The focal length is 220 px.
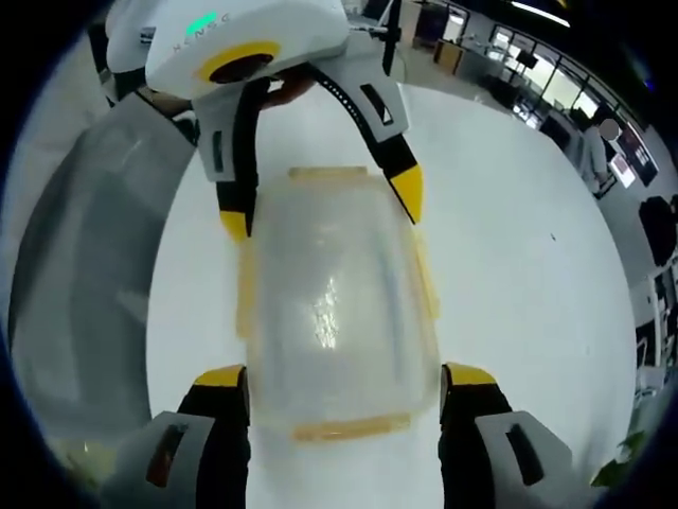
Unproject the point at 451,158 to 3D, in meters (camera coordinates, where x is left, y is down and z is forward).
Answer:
(-0.176, -0.165, 0.305)

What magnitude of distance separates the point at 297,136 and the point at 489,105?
407.2 cm

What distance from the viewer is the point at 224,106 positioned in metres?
0.091

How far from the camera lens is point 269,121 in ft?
1.032

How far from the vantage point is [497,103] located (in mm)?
2624

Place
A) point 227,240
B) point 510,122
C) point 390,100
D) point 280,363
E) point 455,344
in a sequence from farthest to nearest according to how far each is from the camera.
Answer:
point 510,122
point 227,240
point 455,344
point 280,363
point 390,100

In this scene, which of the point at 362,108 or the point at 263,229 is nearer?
the point at 362,108

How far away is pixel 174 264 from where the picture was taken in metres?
0.197

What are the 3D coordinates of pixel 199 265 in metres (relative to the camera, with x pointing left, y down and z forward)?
(0.149, 0.005, 0.200)

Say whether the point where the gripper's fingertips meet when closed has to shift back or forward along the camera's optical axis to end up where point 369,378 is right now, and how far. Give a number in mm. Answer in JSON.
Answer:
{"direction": "forward", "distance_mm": 27}

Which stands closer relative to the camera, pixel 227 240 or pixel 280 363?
pixel 280 363

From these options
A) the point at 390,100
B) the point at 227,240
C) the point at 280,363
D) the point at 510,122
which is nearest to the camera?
the point at 390,100

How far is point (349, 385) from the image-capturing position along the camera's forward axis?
6.00 inches

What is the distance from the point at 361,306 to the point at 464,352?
11.6 cm

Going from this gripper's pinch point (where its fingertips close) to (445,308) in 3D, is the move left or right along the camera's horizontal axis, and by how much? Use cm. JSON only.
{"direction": "right", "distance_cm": 8.9}

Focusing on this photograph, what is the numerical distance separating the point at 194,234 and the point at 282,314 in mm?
148

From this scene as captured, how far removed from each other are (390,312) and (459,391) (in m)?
0.104

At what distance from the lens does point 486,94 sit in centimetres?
272.0

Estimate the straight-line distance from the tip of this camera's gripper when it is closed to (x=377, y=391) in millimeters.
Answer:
54

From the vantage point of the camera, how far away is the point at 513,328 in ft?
0.634

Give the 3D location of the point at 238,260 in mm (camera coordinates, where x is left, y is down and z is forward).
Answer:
(103, -1, 206)

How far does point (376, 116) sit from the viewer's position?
0.104 meters

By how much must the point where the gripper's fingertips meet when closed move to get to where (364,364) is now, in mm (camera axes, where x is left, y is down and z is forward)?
(-6, 24, 31)

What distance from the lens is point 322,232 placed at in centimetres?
19.4

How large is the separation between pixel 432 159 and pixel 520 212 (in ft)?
0.562

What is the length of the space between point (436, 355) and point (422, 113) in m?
0.439

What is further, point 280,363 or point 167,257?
point 167,257
